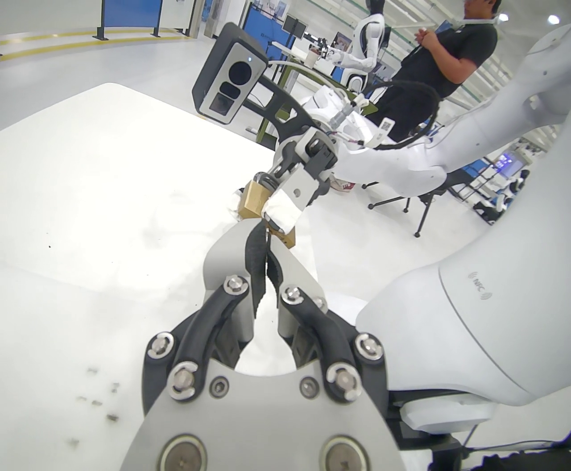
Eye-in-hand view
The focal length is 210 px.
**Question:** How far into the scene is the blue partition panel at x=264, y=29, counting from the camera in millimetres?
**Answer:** 4326 mm

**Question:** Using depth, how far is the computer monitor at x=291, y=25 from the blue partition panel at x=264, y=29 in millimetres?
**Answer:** 1325 mm

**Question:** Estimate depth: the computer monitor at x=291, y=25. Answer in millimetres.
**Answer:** 3430 mm

